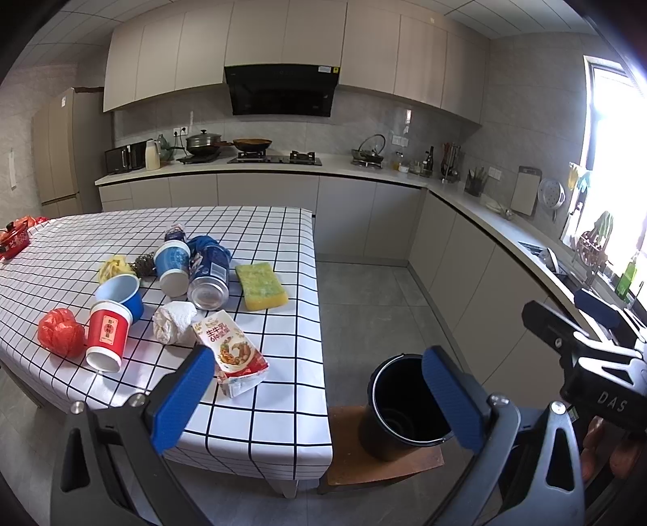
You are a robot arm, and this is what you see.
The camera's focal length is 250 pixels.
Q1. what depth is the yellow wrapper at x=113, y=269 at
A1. Maybe 33.2 cm.

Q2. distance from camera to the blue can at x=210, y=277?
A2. Depth: 32.5 cm.

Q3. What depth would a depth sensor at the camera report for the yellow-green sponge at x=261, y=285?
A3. It's about 38.1 cm away.

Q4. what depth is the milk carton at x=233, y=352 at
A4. Roughly 26.6 cm.

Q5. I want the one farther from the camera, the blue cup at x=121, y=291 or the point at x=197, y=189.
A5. My answer is the point at x=197, y=189.

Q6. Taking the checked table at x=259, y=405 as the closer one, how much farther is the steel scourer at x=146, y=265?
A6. Looks like 14.5 cm.

